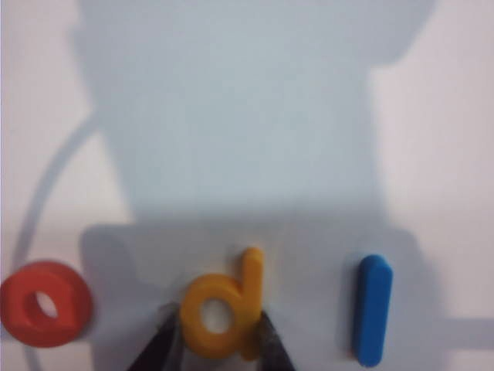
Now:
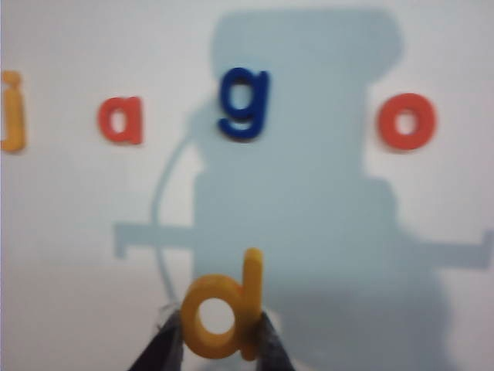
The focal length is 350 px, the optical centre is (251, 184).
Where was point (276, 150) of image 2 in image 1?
out of view
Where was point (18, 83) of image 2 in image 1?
out of view
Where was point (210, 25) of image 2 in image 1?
out of view
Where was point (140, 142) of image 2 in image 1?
out of view
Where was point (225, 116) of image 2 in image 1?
out of view
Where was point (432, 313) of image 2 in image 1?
out of view
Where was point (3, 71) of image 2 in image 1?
out of view
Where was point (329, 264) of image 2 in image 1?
out of view
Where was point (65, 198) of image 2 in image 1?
out of view
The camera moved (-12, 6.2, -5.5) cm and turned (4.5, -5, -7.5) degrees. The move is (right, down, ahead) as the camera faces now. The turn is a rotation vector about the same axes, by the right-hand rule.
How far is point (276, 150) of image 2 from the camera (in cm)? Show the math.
Match in image 1: out of view, so can't triangulate
Depth ≈ 16.7 cm
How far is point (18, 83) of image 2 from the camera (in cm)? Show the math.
Match in image 1: out of view, so can't triangulate
Depth ≈ 17.9 cm
